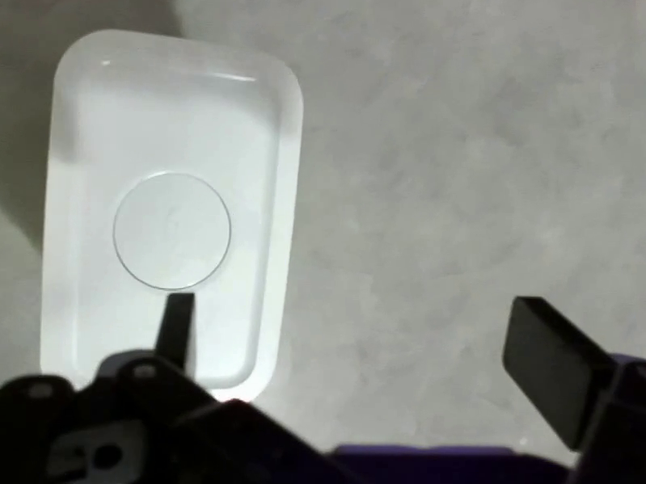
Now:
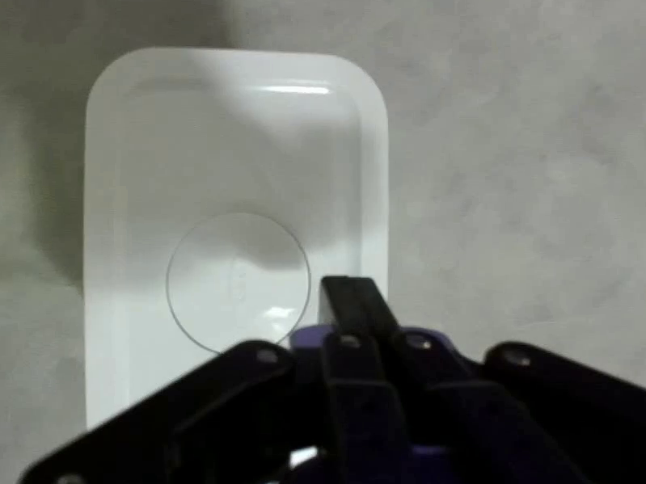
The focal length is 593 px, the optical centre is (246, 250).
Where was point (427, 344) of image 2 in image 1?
on the gripper
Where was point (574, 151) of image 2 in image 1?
[488, 133]
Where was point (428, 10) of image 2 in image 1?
[375, 2]
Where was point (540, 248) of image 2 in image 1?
[455, 215]
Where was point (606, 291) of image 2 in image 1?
[505, 251]
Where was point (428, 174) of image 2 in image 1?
[367, 149]
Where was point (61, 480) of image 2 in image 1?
on the gripper
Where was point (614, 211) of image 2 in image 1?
[517, 185]
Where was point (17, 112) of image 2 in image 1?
[3, 79]
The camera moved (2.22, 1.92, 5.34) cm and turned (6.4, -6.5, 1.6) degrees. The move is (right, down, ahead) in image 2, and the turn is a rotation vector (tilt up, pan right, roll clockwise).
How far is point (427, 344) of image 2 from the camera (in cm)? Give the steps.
Same point in image 1: it moves with the camera, so can't triangulate
Estimated depth ≈ 12.7 cm
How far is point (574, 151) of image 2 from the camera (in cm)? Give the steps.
Same point in image 1: (488, 133)
Lens distortion: small
With the camera's turn undone = (488, 133) rotated by (-6.4, 6.5, -1.6) degrees = (563, 188)
Parallax in y = 188 - 151 = 37 px
Pixels from centre = 188 - 250 = -62 px
Depth = (focal length * move down - pixels from centre * move ahead) / parallax = (593 * 1.92 - (-62) * 5.34) / 37 = (1138.56 - (-331.08)) / 37 = 1469.64 / 37 = 39.7 cm
